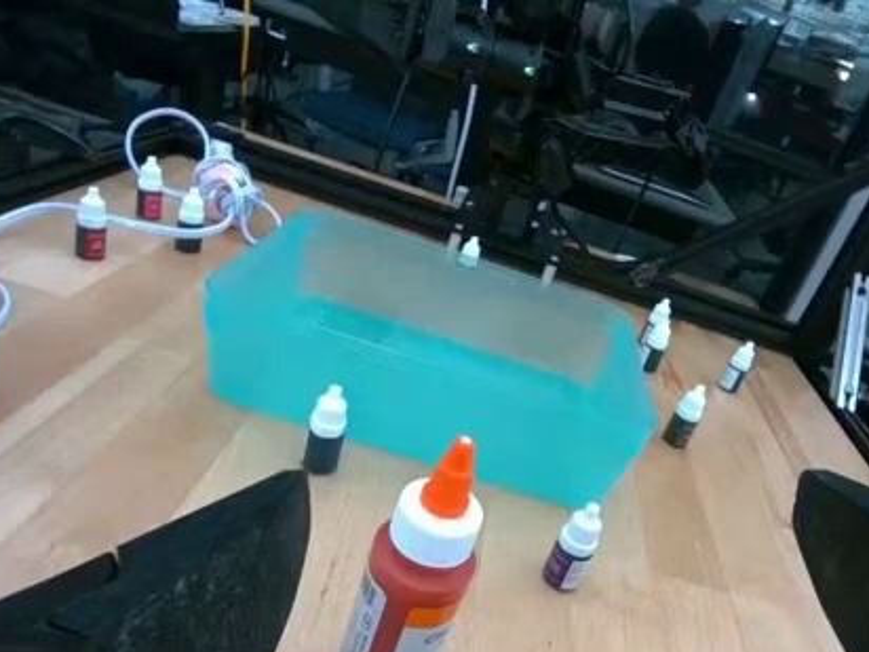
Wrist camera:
Using only one horizontal arrow key, which one, left or right, walks a crosshair from the orange bottle near [420, 562] onto the white-capped bottle near [581, 534]?
Answer:
Right.
Would the horizontal pixel coordinate of the centre be smaller than that of the white-capped bottle near [581, 534]?
Answer:
Yes.
Using a heat-style depth colormap where near is light and far is dark, would the white-capped bottle near [581, 534] or the orange bottle near [420, 562] be the lighter patch? Answer the white-capped bottle near [581, 534] or the orange bottle near [420, 562].
Answer:
The orange bottle.
Making a collage where they overlap and the real depth order is kept, which of the orange bottle near [420, 562] or the white-capped bottle near [581, 534] goes in front?
Answer:
The orange bottle.
